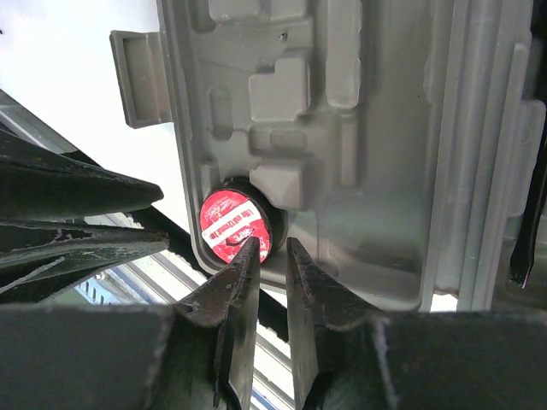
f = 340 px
Input: How long is a straight line from the fingertips to the red label?
Output: 2.9 centimeters
